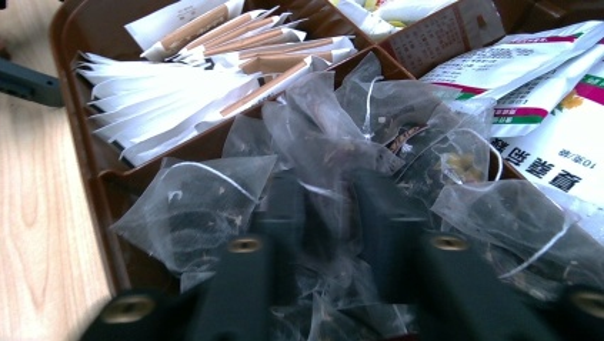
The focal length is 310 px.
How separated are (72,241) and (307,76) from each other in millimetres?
154

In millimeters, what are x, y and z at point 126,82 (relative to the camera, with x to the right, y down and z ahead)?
(-81, -41, 142)

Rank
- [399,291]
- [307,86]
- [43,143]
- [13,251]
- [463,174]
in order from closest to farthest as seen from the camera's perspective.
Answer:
[399,291], [463,174], [307,86], [13,251], [43,143]

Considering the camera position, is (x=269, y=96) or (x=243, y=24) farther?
(x=243, y=24)

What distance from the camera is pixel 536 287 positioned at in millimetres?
86

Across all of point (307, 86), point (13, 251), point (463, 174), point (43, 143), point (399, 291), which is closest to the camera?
point (399, 291)

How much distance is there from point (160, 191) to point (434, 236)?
90 mm

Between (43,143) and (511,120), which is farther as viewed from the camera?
(43,143)

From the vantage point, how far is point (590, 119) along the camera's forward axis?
0.119 meters

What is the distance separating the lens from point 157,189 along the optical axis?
0.110 meters

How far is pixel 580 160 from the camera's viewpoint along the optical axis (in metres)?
0.114

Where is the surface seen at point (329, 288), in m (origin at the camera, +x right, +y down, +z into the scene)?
(0.008, 0.034, 0.089)

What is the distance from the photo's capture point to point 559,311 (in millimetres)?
54

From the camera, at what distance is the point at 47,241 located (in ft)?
0.550

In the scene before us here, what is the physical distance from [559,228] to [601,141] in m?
0.054

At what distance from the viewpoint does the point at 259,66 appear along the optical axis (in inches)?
5.44

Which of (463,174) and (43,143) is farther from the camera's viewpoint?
(43,143)

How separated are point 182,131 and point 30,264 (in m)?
0.121

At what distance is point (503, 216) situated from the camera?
0.310 ft

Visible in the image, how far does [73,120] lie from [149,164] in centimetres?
3.6

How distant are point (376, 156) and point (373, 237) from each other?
45mm

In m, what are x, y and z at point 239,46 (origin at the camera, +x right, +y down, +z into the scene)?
(-0.033, -0.065, 0.162)

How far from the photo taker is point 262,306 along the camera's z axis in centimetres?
5.1
